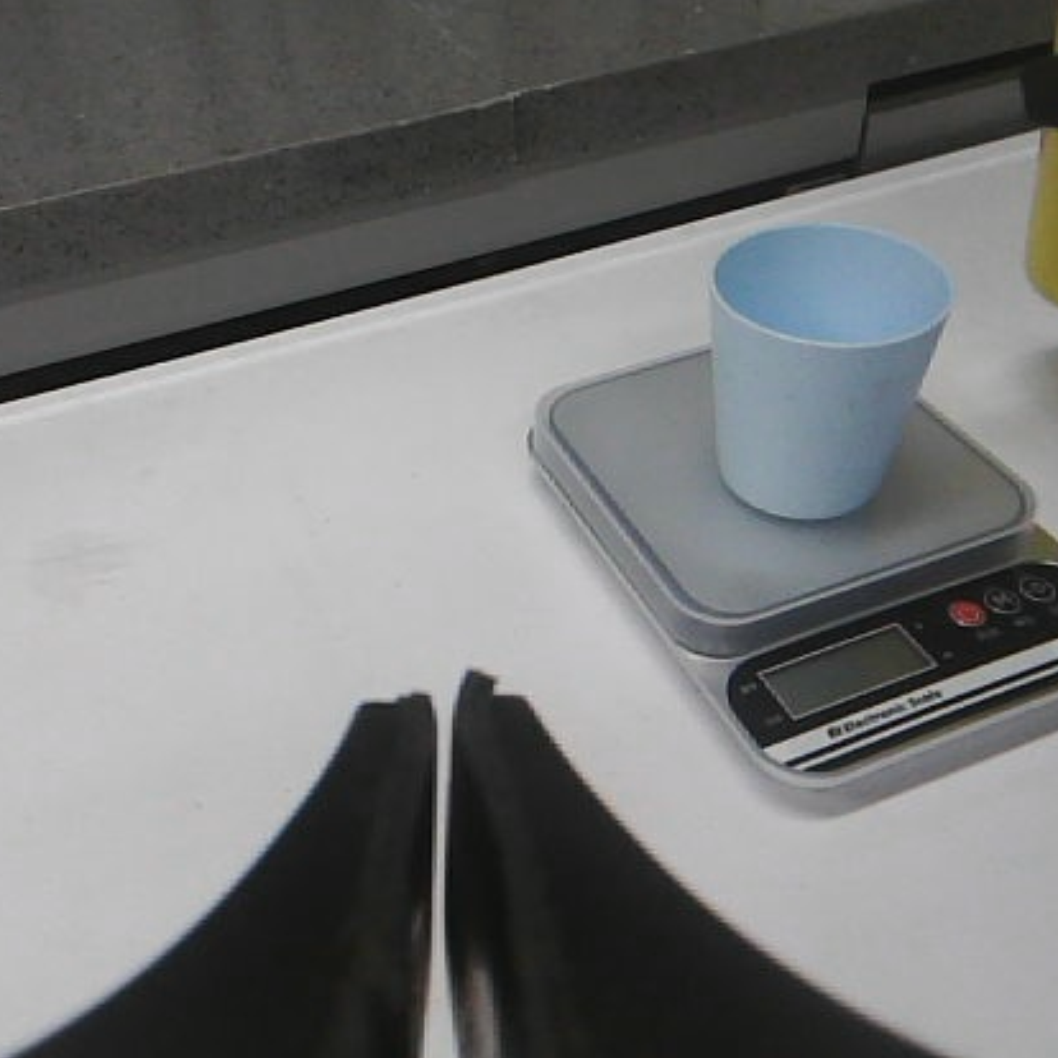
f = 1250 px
What is the camera-frame offset (left/right, up/down, forward/back) of the cup at (826, 310) relative to the scale at (877, 647)?
left: 0.8 cm, up: 11.7 cm and forward: 2.7 cm
Hey, can you tell me if the cup is wider than 8.2 cm?
no
